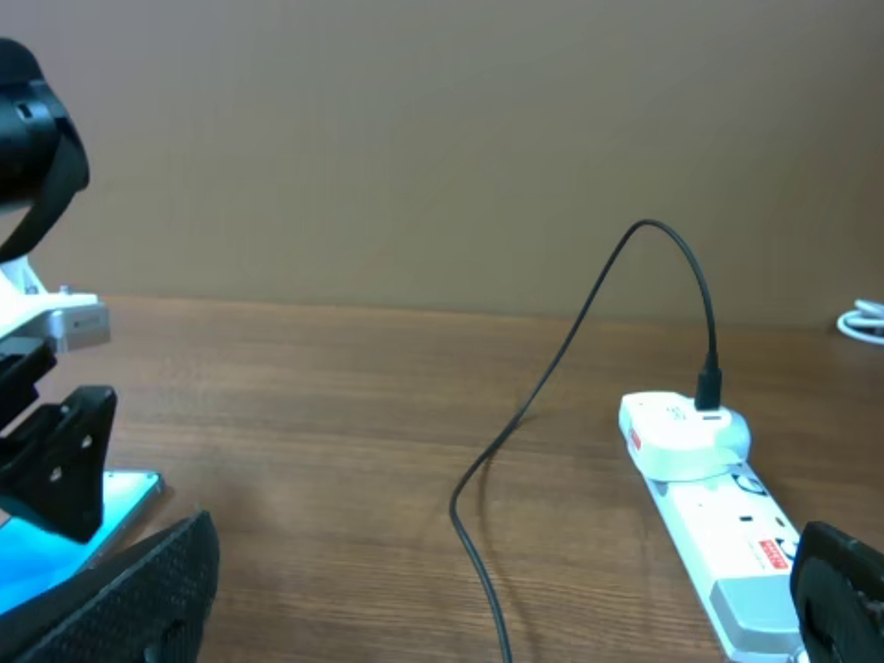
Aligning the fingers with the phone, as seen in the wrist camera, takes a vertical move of 7 inches down.
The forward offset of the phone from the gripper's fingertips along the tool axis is 7 inches.
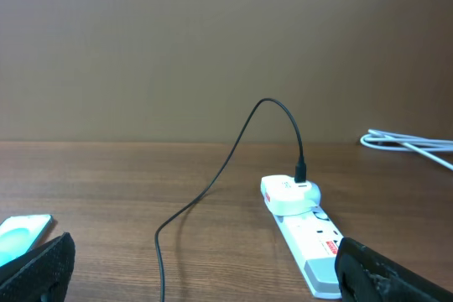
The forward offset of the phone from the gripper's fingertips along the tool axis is 8 inches.
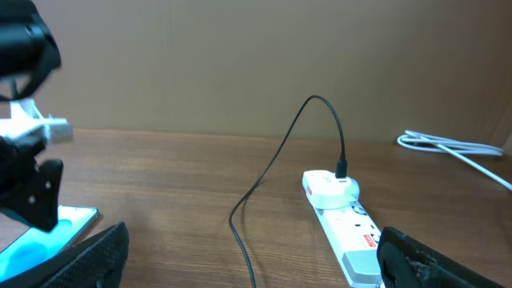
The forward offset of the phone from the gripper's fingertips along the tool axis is 6 inches.
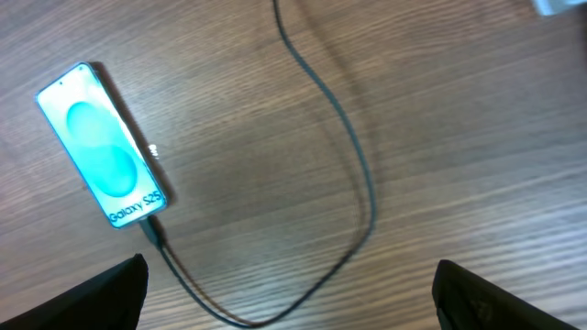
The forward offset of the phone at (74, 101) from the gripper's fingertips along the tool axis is 8 inches.
